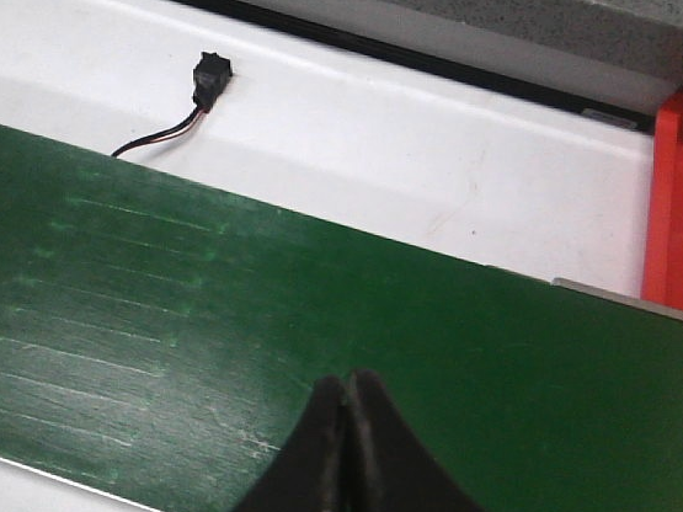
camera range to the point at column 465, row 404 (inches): 10
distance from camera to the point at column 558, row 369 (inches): 11
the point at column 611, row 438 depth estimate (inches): 10
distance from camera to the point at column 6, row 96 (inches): 16
